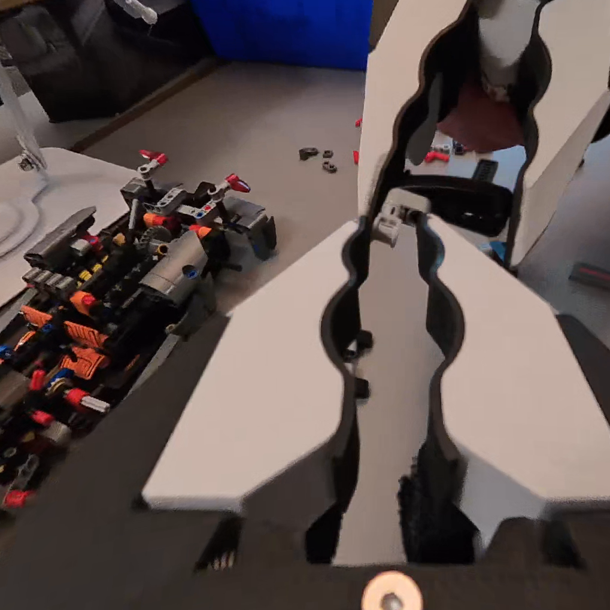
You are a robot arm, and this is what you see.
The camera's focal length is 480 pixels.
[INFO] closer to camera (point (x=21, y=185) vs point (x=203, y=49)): point (x=21, y=185)
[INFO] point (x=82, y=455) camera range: 7.8 centimeters
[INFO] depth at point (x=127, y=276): 31.4 centimeters
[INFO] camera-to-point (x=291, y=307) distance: 9.9 centimeters
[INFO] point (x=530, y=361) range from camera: 7.8 centimeters
